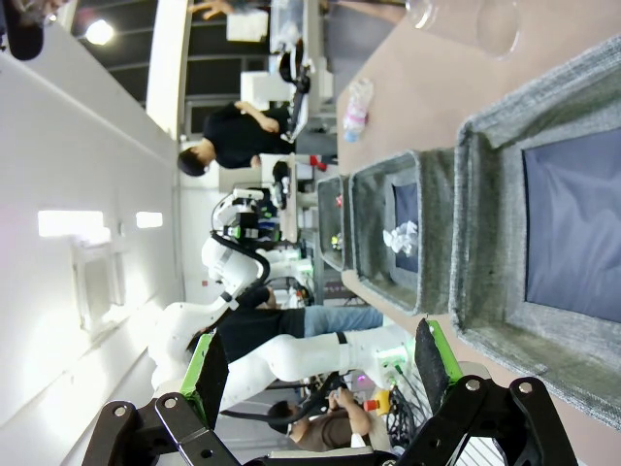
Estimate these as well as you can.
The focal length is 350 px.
Which is nearer to us in this shot, the spot at pixel (145, 165) or the spot at pixel (437, 19)? Tell me briefly. -> The spot at pixel (437, 19).
Find the real distance, not the image one, between the spot at pixel (237, 289) and the spot at pixel (179, 281). Tell me briefly. -> Around 193.5 inches, point to point.
What is the depth separation between the spot at pixel (486, 385) and the spot at pixel (384, 293), the farther of the two? Tell me briefly. -> Looks like 19.3 inches.
Depth of the spot at pixel (166, 240) from the viewer? Tell me briefly. -> Around 195.8 inches.
Give me the depth of the spot at pixel (237, 289). Answer in a sentence. -> It's about 40.3 inches away.
How far does the camera sit from the spot at pixel (179, 281)? Tell me briefly. -> 217.7 inches or so.
What's the distance between the spot at pixel (145, 165) and the spot at pixel (486, 385)? Tell me briefly. -> Close to 188.0 inches.
I need the actual distance from the spot at pixel (166, 240) to the spot at pixel (384, 293), not the on-screen one. Tell me briefly. -> Best guess: 194.0 inches.
